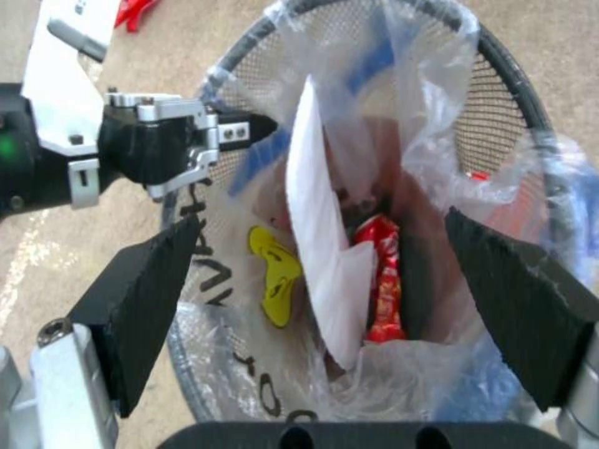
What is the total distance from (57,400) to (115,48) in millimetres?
901

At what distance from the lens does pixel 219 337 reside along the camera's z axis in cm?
21.0

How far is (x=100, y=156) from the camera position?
148mm

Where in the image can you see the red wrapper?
(384,280)

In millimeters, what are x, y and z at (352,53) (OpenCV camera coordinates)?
(36, -92, 213)

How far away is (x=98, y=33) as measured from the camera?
0.495 feet

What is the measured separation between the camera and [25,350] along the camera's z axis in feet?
1.896

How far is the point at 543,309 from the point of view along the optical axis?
7.9 cm

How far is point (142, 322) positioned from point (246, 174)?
154 mm

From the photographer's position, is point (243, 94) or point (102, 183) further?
point (243, 94)

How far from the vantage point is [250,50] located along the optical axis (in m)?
0.198

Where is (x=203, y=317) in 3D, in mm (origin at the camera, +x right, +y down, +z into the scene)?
(-67, 46, 205)

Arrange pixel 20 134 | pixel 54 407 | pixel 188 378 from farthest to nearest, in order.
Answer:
pixel 188 378, pixel 20 134, pixel 54 407

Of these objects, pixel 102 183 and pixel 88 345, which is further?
pixel 102 183

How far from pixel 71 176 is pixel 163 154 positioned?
4.1 centimetres

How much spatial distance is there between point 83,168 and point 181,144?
0.046 metres

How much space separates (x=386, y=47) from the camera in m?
0.213

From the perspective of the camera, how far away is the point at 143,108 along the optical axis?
0.485 ft
